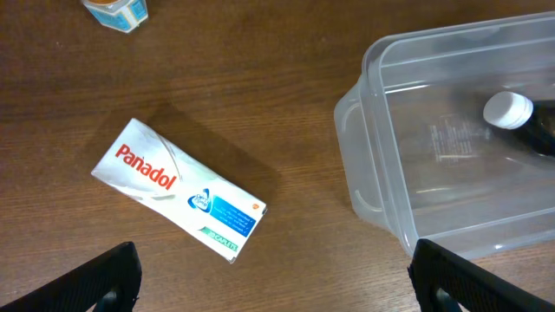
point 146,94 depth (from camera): 0.24 m
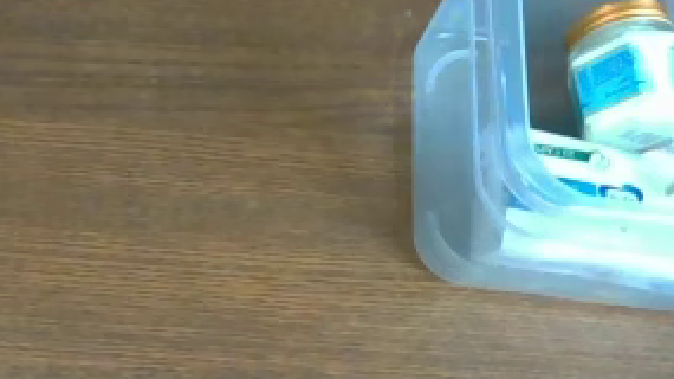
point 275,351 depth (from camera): 0.28 m
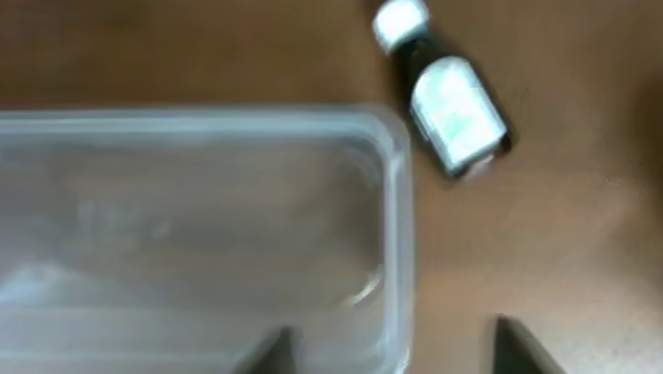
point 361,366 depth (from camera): 0.34 m
